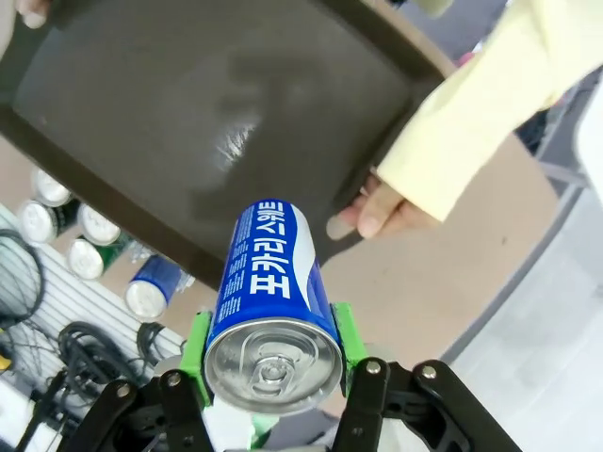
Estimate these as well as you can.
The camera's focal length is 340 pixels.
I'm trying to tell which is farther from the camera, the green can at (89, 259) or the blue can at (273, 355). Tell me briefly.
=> My answer is the green can.
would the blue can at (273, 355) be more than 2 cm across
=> Yes.
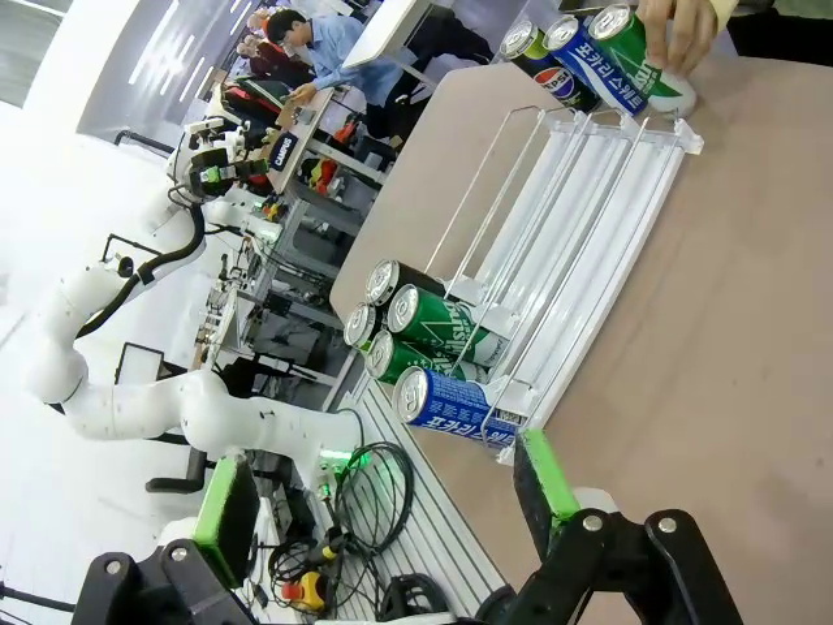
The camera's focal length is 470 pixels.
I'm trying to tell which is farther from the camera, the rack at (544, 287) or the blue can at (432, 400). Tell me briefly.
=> My answer is the rack.
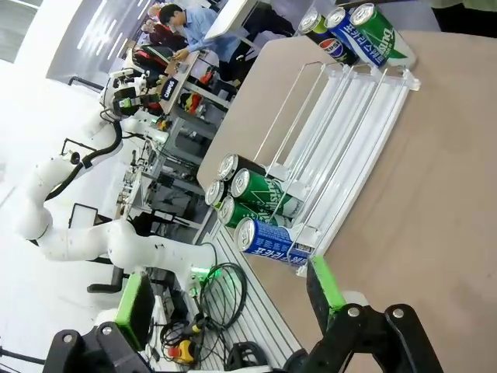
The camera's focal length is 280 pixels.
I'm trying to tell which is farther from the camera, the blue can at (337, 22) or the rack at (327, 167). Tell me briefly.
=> My answer is the rack.
